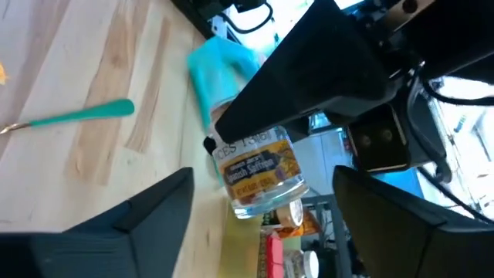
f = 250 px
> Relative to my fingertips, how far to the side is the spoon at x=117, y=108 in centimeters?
16cm left
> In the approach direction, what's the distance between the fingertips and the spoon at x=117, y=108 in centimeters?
roughly 19cm
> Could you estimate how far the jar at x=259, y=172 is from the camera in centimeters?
roughly 12cm
